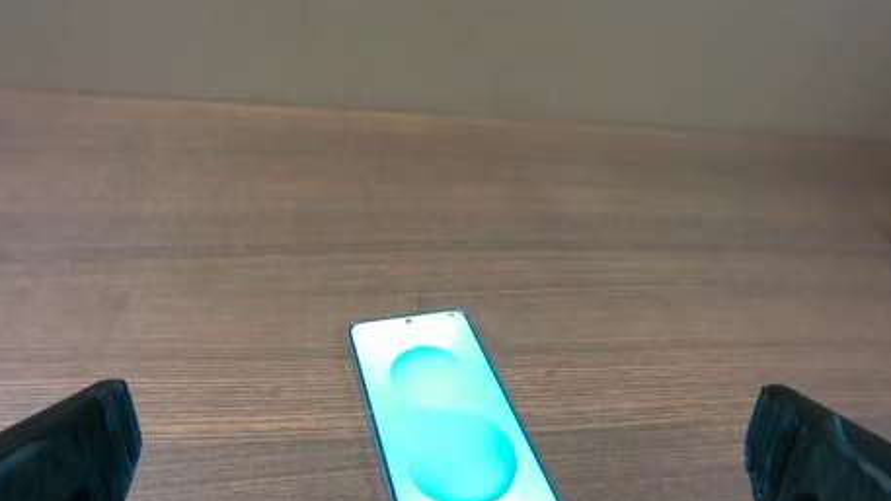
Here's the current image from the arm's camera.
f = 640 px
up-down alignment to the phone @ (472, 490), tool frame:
7 in down
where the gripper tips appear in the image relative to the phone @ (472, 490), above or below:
above
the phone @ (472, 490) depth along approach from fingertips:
5 in
